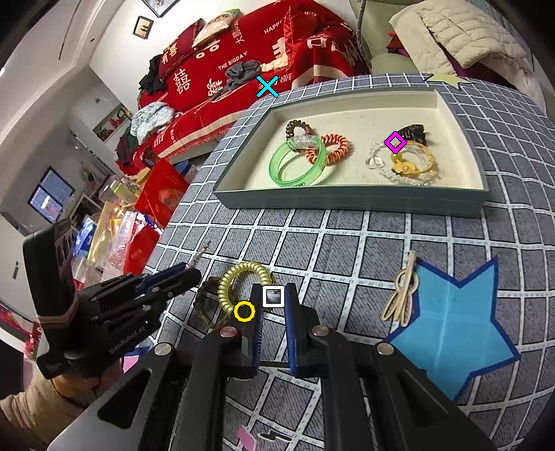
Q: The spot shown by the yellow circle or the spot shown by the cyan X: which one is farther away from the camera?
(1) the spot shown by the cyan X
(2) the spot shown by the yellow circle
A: 1
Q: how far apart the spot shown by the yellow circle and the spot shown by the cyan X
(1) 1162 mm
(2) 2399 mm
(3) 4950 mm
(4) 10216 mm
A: 1
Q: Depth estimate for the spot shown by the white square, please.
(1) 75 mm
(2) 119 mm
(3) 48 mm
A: 2
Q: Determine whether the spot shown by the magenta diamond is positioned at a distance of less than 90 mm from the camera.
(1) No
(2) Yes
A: 1
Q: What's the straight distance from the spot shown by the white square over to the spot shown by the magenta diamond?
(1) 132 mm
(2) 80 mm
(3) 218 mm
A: 3
